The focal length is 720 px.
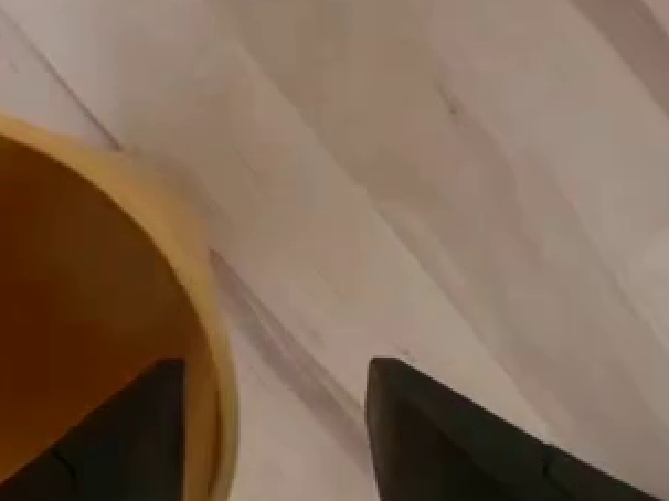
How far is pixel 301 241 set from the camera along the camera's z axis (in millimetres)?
229

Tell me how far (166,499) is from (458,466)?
33 millimetres

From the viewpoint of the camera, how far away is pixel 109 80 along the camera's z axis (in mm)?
211

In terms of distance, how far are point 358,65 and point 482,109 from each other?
4.0 centimetres

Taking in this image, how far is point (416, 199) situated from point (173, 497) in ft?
0.52

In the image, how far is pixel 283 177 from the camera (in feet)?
0.73

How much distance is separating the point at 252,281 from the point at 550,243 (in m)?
0.09

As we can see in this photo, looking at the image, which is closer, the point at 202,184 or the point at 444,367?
the point at 202,184

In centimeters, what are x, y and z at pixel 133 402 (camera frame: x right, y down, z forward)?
(-2.4, 1.8, 8.4)

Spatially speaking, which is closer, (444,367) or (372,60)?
(372,60)

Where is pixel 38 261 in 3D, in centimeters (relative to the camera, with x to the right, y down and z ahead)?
(-8.8, 0.3, 20.5)

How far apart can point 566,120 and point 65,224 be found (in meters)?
0.15

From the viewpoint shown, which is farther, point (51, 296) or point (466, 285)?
point (466, 285)

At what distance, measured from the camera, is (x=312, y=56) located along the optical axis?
0.22 meters

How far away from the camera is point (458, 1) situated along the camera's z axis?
8.59 inches

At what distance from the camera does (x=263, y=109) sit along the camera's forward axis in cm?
21.8

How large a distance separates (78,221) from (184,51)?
0.06 m

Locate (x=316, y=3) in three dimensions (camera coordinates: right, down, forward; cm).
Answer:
(-0.6, -7.2, 21.3)

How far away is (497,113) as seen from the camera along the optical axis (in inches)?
8.94

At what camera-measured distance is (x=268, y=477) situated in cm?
24.5

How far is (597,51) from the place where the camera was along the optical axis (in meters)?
0.23
